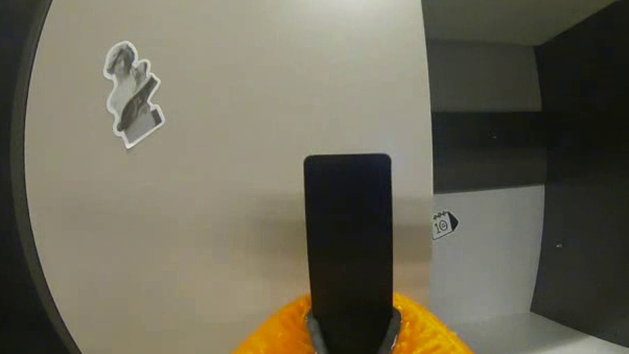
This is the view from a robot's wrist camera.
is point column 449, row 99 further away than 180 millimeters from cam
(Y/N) Y
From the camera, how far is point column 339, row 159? 109 millimeters
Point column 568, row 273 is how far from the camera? 329 millimeters
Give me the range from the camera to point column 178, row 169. 148 millimeters
